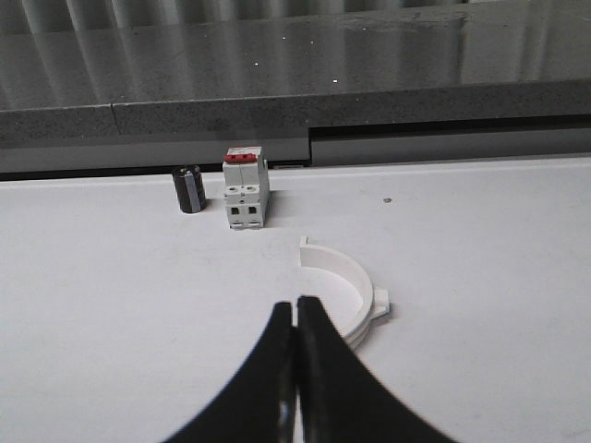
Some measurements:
The TCP must translate sideways to align with the white breaker, by 2 inches left.
Seen from the wrist camera, the dark cylinder is offset from the fingertips by 5 inches left.
Along where the gripper points, the separation between its tips and the dark cylinder is 14 inches.
The forward offset of the white breaker from the gripper's fingertips along the gripper's pointing direction is 13 inches.
